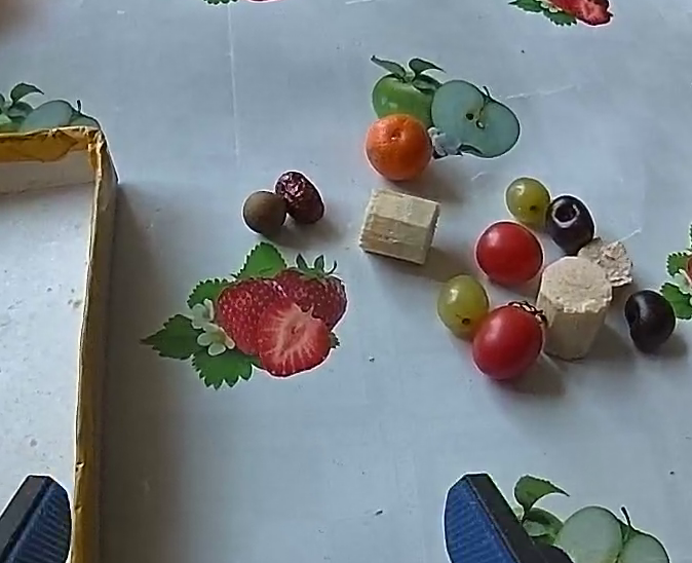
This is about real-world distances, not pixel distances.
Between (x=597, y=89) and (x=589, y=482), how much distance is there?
274mm

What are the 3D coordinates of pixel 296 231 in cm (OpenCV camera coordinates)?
(-2.5, -2.5, 32.0)

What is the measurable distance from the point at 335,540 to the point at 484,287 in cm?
14.3

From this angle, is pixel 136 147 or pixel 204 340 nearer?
pixel 204 340

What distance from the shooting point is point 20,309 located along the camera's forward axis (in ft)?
0.913

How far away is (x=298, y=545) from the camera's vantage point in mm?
226

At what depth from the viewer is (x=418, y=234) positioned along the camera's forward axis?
289 mm

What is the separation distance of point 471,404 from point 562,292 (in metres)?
0.064

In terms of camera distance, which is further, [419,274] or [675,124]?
[675,124]

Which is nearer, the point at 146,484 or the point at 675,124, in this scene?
the point at 146,484

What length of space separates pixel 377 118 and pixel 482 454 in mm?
206

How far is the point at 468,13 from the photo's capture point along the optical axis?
427 millimetres

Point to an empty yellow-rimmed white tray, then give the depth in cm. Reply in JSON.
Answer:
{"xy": [93, 312], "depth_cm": 24.6}

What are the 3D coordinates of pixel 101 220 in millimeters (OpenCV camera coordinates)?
(-111, -29, 273)

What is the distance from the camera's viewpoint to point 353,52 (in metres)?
0.385

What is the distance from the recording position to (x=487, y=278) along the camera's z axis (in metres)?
0.309

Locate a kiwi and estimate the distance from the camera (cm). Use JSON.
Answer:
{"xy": [265, 213], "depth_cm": 30.5}

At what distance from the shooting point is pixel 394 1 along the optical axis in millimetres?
420

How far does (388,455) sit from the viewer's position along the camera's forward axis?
0.251 meters
